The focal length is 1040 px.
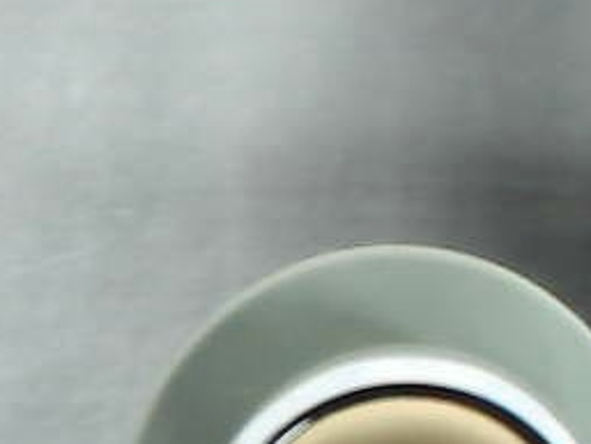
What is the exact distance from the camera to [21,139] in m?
0.449

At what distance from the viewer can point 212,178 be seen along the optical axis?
432 mm

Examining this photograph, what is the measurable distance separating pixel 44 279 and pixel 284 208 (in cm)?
9.9

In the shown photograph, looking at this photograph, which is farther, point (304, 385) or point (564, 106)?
point (564, 106)

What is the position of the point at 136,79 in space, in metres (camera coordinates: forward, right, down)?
(0.447, -0.065, -0.059)

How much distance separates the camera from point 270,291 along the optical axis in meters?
0.129

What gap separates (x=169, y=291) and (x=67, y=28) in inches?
4.82

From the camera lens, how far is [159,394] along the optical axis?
0.435 ft

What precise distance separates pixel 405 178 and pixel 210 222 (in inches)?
3.18

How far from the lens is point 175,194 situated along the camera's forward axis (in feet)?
1.421

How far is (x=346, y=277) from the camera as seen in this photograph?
0.126m

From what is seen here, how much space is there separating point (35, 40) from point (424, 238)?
0.607ft

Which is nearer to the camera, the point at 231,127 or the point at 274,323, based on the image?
the point at 274,323

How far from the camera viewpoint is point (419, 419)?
106 millimetres

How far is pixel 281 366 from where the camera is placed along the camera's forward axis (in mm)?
122

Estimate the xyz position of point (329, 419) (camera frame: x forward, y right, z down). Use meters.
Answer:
(0.107, 0.004, 0.020)

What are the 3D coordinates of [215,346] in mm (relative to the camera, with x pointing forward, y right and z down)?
(130, -10, 15)

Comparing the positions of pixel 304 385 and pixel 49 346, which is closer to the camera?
pixel 304 385

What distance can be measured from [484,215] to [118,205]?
0.148m

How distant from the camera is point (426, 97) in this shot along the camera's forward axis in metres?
0.426

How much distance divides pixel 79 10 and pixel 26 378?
155 millimetres
